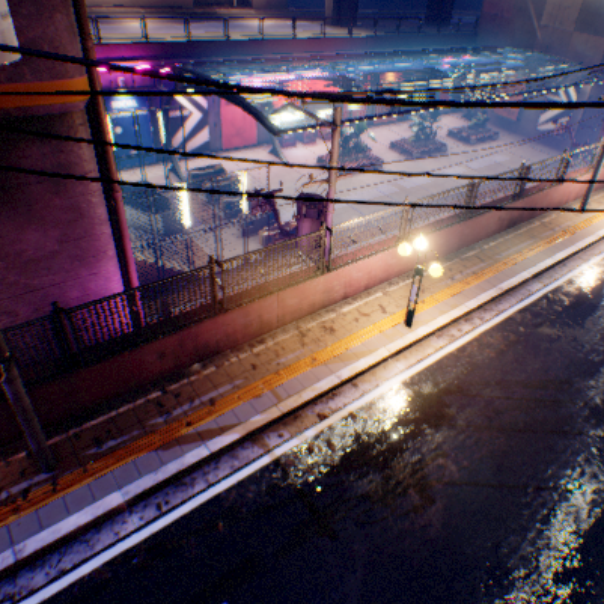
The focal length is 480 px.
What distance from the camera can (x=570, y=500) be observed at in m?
7.98

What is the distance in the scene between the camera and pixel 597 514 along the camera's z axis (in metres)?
7.79

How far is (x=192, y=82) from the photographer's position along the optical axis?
10.0 ft

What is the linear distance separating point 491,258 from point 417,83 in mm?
16739

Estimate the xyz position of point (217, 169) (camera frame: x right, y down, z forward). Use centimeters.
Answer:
(-481, -796, 2900)

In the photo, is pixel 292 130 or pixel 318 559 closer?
pixel 318 559

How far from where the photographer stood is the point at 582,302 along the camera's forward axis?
12.3m

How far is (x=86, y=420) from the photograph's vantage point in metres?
9.00

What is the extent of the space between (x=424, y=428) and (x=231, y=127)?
28718mm

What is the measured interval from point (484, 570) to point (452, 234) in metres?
8.44

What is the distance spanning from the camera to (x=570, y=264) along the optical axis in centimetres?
1375

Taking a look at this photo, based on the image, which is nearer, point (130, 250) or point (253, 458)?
point (253, 458)

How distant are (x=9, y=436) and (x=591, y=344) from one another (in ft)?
39.2

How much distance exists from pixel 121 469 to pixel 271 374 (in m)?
3.00

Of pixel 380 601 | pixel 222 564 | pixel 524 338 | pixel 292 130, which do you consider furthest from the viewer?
pixel 292 130

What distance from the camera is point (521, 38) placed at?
37.8 metres

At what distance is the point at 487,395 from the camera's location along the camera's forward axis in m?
9.77

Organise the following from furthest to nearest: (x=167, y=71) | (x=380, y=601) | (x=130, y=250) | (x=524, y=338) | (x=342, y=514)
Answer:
(x=167, y=71) → (x=524, y=338) → (x=130, y=250) → (x=342, y=514) → (x=380, y=601)

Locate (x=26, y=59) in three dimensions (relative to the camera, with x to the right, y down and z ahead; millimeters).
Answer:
(-3797, -3429, 7096)

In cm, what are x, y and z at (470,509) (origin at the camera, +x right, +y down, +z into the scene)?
(282, 340, 790)

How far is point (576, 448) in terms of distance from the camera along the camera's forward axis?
8.78 metres

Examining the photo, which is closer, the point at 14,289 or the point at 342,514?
the point at 342,514

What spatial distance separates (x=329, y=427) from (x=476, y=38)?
4471cm
